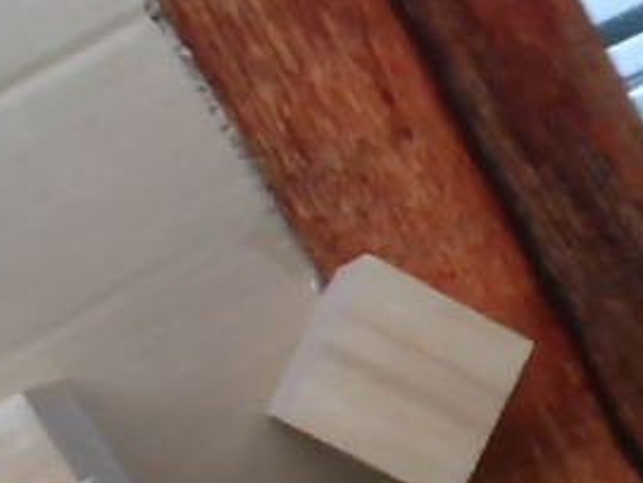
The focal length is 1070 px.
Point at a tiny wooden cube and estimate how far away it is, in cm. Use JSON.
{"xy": [403, 372], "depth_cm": 33.0}
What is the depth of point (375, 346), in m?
0.329
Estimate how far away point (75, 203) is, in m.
0.378
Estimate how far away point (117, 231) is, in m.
0.379
